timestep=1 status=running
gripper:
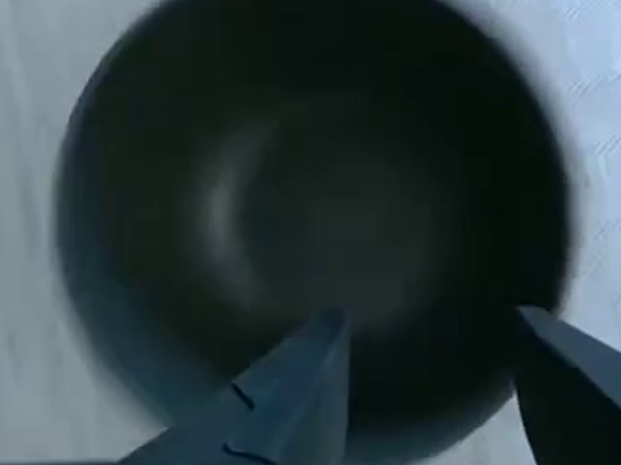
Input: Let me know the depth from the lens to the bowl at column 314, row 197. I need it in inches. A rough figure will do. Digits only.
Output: 9
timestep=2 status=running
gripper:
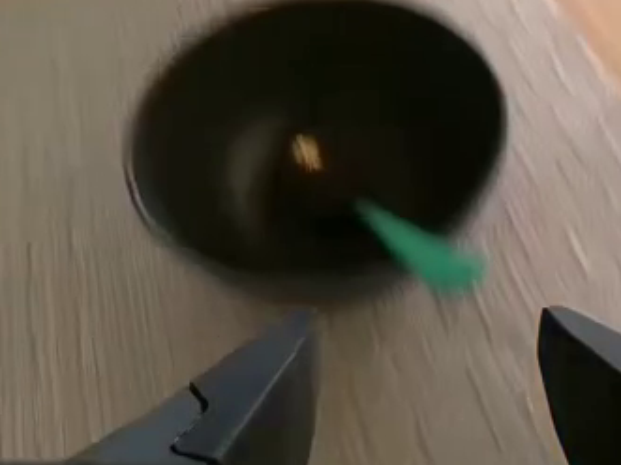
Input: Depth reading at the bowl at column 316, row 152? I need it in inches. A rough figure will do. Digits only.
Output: 11
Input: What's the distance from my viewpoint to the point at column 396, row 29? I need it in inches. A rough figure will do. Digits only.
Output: 10
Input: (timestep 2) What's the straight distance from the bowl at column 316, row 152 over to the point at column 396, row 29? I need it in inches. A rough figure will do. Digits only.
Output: 3
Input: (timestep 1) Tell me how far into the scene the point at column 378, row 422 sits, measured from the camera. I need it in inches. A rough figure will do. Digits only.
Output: 7
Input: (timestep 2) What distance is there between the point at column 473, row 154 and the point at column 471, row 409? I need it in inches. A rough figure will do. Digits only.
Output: 4
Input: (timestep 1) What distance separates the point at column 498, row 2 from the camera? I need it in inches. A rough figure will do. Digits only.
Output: 9
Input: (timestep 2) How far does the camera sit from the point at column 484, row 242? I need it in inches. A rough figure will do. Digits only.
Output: 11
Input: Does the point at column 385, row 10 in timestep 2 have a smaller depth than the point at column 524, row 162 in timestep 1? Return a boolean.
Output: False
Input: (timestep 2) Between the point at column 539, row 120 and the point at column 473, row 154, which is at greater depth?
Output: point at column 539, row 120
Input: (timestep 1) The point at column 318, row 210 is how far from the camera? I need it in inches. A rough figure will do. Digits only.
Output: 9
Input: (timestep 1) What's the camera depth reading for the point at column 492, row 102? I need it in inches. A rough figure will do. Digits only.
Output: 7
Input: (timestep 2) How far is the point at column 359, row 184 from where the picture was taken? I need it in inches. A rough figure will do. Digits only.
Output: 11
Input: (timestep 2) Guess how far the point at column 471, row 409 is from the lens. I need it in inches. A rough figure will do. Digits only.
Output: 9
